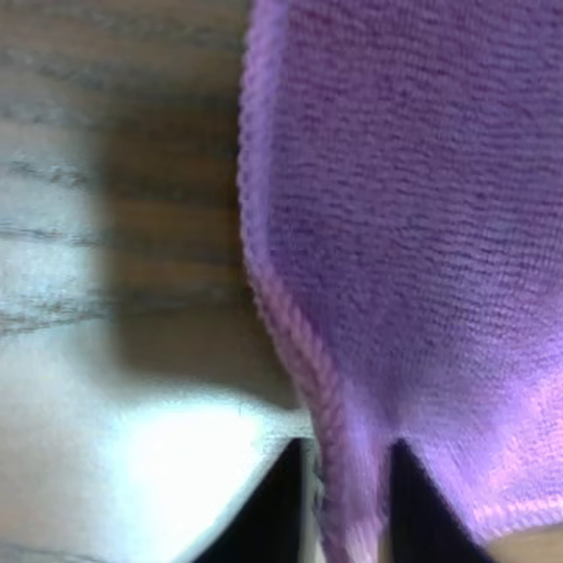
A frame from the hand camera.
Q: quick check: the lilac cloth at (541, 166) left or right of the tool tip
A: It's right for the lilac cloth.
Q: What is the projected distance from the fingertips to the lilac cloth along the approach direction (m)?
A: Approx. 0.022 meters.
